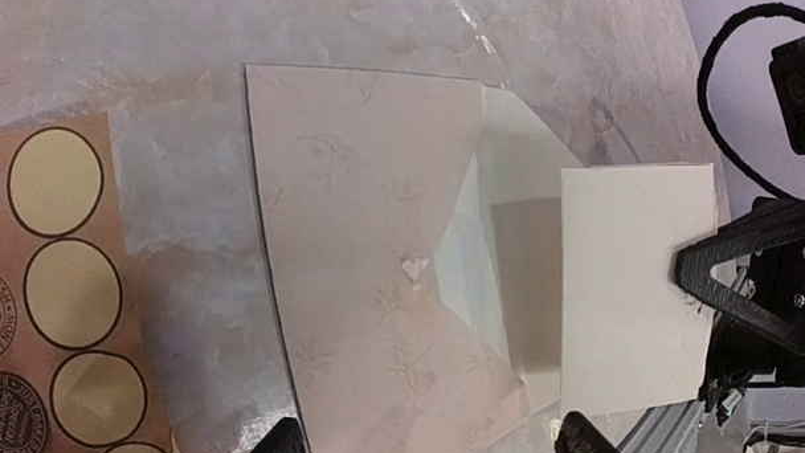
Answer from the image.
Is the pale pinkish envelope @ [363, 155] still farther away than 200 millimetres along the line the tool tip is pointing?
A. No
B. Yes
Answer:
A.
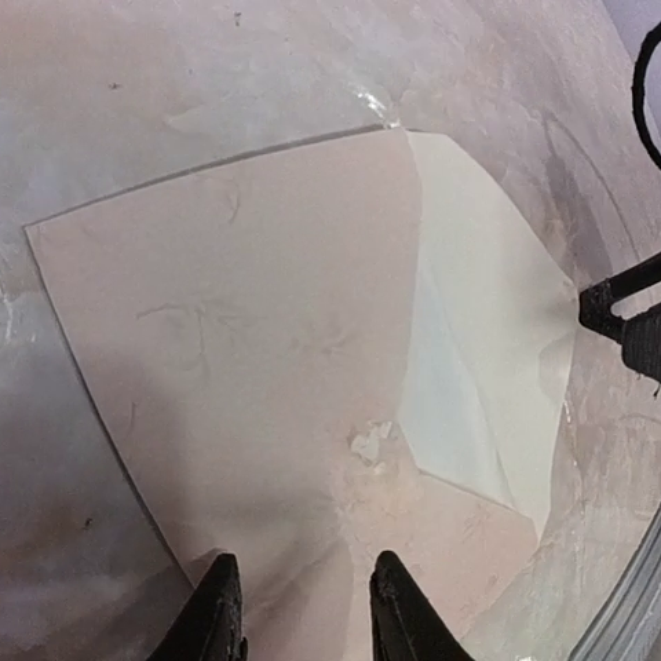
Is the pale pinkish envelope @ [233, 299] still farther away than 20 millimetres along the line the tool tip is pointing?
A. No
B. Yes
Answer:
B.
